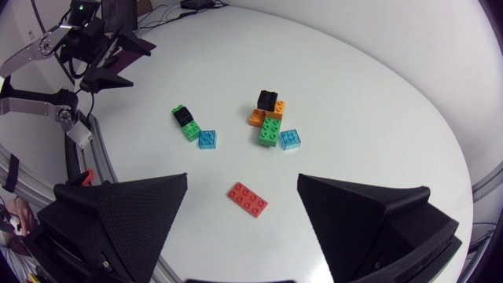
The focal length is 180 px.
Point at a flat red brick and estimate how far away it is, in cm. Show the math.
Location: (247, 199)
Edge pixels: (231, 187), (262, 211)
Size in pixels = √((262 - 231)² + (211 - 187)²) = 39 px
Actual size ≈ 6.5 cm
Depth = focal length · actual size / size in pixels = 180 · 6.5 / 39 = 30.0 cm
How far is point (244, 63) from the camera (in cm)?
50.2
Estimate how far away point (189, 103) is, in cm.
42.3
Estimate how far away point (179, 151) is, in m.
0.349
